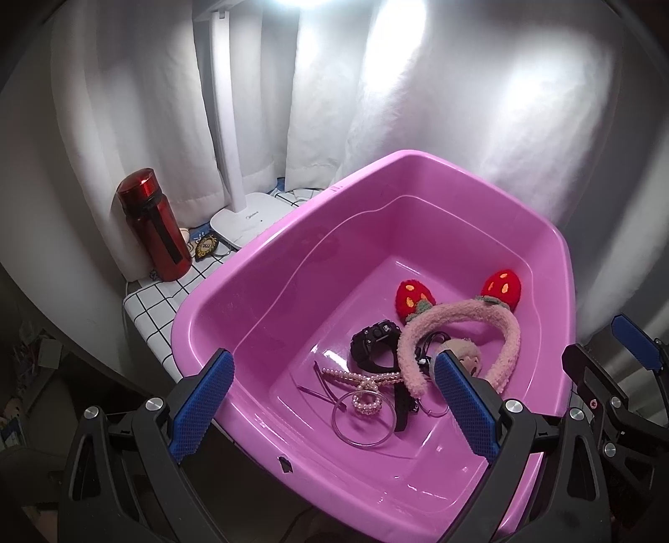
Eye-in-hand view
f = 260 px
[request] As seen in the photo, which lies farther from the camera: the black watch at pixel (374,341) or the white grid-patterned cloth at pixel (155,305)?
a) the black watch
b) the white grid-patterned cloth
[reply] b)
[request] Estimate depth: the spot at (188,242).
a) 93.7 centimetres
b) 42.7 centimetres
[reply] b)
[request] Which of the spot at (383,80) and the pink plastic tub at pixel (259,267) is the camera farther from?
a) the pink plastic tub at pixel (259,267)
b) the spot at (383,80)
[reply] b)
[request] How far apart, point to point, are the pink plastic tub at pixel (259,267) and the black watch at pixel (374,341)?
a) 9.9 centimetres
b) 16.0 centimetres
[reply] b)
[request] The spot at (509,354) or the spot at (372,430), farther from camera?
a) the spot at (372,430)
b) the spot at (509,354)
[reply] a)
[request] How far back from the lens is the pearl hair clip at pixel (368,382)?
a) 13.6 centimetres
b) 26.2 centimetres
[reply] b)
[request] Depth reading at the red bottle at pixel (153,226)?
a) 28.8 centimetres
b) 15.6 centimetres
[reply] a)
[request] What's the distance from my viewpoint to the spot at (506,212)?
a) 54.0 centimetres
b) 26.7 centimetres
c) 13.2 centimetres
d) 6.5 centimetres
[reply] b)
